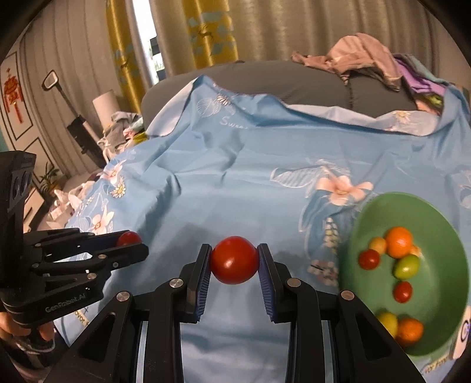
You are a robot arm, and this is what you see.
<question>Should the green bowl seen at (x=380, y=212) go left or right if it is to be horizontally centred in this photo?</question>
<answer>left</answer>
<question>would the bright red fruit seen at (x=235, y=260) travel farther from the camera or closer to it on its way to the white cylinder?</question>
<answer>farther</answer>
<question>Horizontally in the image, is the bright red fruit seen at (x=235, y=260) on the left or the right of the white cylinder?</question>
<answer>right</answer>
